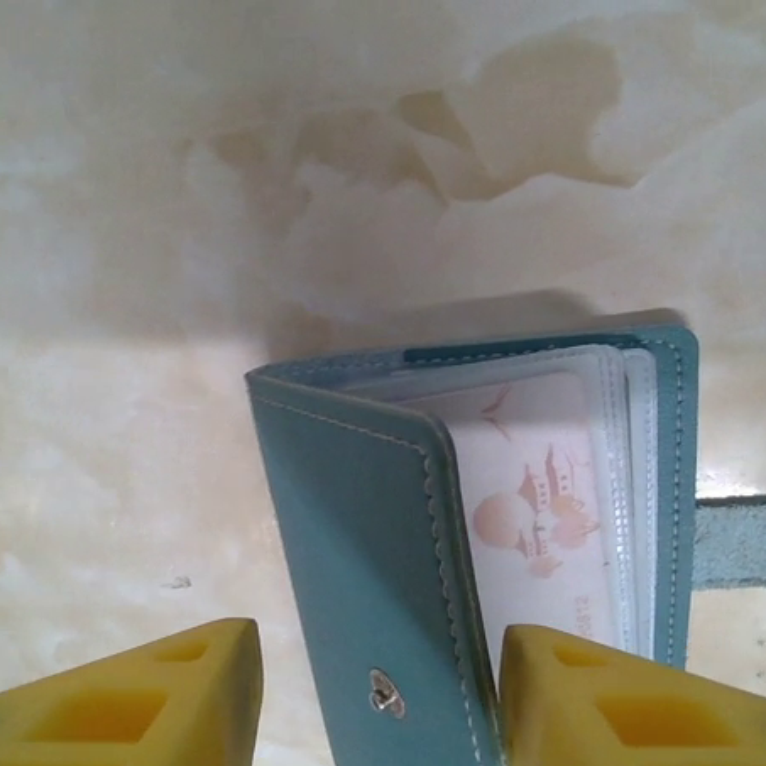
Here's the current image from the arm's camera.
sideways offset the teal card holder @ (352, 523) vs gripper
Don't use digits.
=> left: five millimetres
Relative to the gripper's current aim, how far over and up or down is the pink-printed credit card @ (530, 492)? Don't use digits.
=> right: twenty-eight millimetres, then up: two millimetres
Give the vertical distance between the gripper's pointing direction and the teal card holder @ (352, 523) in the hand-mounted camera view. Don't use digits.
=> up: ten millimetres
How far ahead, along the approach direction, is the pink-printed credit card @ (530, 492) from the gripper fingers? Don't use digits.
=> thirty-nine millimetres
